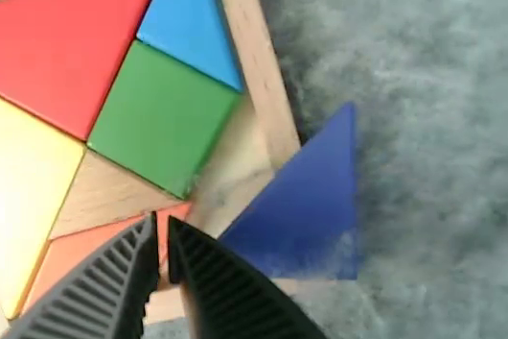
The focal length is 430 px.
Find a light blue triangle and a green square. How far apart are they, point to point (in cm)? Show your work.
Light blue triangle: pixel (183, 25), depth ≈ 12.2 cm
Green square: pixel (164, 114), depth ≈ 12.6 cm
Difference in the image plane ≈ 2.5 cm
Depth difference = 12.6 − 12.2 = 0.4 cm
Straight-line distance = √(difference in the image plane² + depth difference²) = √(2.5² + 0.4²) = 2.5 cm
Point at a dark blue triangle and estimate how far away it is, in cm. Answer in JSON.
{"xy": [294, 231], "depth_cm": 12.2}
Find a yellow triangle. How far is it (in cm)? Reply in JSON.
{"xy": [13, 164], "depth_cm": 13.8}
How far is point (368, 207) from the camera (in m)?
0.127
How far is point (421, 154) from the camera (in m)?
0.122
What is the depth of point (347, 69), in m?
0.122
